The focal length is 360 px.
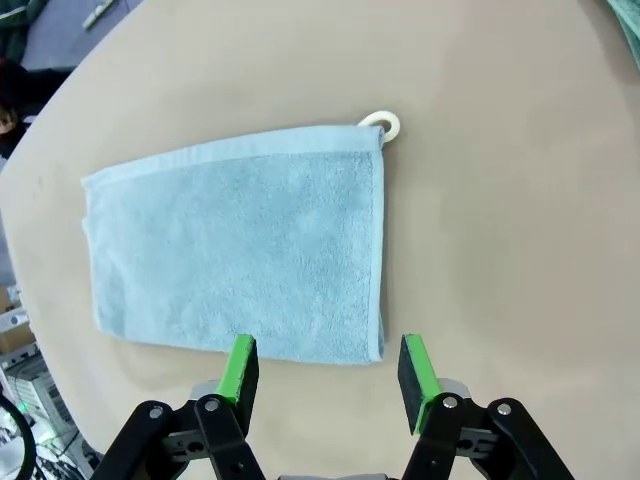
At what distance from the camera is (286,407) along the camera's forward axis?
0.323 metres

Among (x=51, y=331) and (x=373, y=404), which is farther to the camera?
(x=51, y=331)

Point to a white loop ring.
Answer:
(386, 123)

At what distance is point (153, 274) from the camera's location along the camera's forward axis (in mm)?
348

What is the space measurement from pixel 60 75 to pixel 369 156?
1823 mm

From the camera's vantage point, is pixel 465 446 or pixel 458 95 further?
pixel 458 95

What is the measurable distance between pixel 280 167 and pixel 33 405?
1415mm

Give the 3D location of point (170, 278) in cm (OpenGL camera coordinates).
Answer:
(-15.1, -3.2, -33.9)

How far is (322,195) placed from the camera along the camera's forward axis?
0.835 ft

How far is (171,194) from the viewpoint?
0.312 metres

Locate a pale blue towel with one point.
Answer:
[239, 256]

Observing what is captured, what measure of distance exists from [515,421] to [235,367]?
0.091 meters

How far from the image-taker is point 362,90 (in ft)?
0.740

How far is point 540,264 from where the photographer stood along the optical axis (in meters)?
0.206

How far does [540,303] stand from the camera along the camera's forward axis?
211mm

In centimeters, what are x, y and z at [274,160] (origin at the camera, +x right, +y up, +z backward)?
(-3.5, 6.4, -26.2)

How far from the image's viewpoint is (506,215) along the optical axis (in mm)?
209

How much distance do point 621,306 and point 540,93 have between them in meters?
0.154

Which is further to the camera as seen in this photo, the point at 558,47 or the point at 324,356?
the point at 324,356
